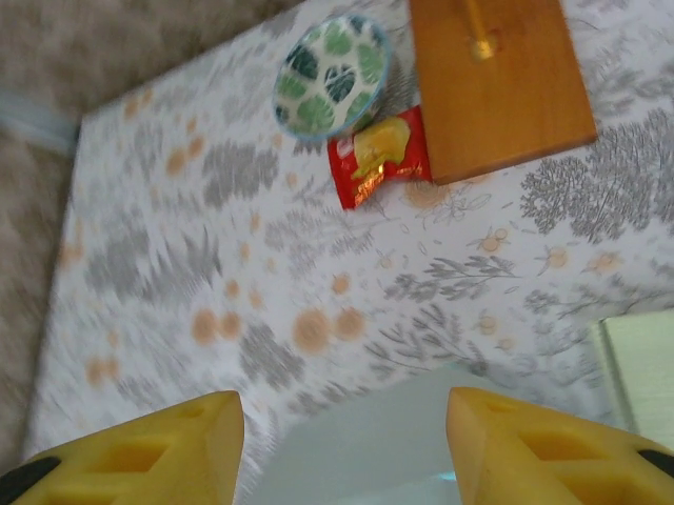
### So how far away from us is point [456, 183] in this picture in millimetres? Return JSON.
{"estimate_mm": 346}

### What's the distance from my viewpoint to point [599, 372] in millimetres? Return JSON.
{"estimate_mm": 267}

### How far off is point [308, 417] from point [599, 372] in millimetres? Return JSON.
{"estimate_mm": 236}

